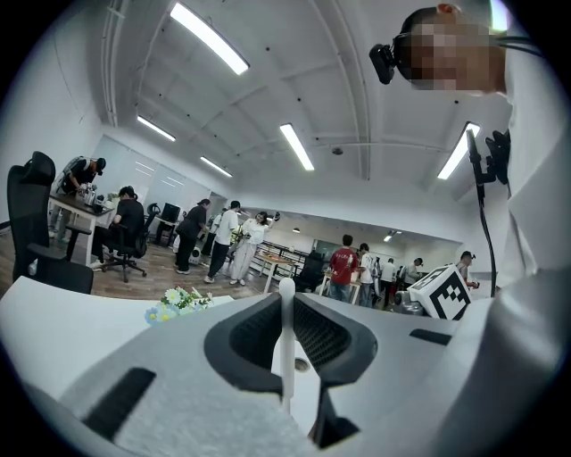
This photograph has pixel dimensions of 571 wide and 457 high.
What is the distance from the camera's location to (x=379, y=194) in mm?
3053

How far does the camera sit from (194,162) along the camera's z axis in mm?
4170

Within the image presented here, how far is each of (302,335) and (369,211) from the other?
12.200 ft

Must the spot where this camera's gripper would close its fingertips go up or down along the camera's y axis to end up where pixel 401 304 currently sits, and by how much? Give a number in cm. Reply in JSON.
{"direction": "down", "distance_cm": 5.4}

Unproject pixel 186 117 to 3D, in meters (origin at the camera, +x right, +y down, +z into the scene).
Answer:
(-2.905, -3.251, 2.735)

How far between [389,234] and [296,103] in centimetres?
524.8

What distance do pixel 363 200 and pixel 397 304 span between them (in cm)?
369.3

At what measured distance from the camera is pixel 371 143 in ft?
5.953

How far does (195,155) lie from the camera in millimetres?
4159

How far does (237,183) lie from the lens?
5.658 m

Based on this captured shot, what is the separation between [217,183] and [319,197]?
424.6 cm

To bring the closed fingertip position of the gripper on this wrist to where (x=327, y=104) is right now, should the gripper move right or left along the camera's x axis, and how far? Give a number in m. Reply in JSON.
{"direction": "right", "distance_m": 0.770}

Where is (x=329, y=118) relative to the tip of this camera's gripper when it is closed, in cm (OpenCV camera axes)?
(86.9, -226.8, 209.3)

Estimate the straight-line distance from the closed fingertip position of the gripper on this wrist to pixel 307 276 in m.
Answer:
3.417

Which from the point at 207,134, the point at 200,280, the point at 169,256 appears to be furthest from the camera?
the point at 207,134

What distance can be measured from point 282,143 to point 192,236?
3.298 meters

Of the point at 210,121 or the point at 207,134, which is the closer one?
the point at 210,121

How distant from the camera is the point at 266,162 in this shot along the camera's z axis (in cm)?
447.0

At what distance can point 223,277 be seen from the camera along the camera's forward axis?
2.794m

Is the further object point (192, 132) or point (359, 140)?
point (192, 132)

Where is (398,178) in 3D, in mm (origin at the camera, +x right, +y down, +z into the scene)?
(2993, -1312, 2866)

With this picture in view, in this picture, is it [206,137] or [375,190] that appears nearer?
[375,190]

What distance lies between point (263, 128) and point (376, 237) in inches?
211.38

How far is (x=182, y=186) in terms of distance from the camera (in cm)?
401.3

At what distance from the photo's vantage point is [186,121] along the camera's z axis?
289.4 cm

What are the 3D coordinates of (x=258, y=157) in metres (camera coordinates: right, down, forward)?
(-0.968, -2.463, 4.337)

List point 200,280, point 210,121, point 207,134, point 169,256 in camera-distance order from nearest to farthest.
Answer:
1. point 200,280
2. point 169,256
3. point 210,121
4. point 207,134
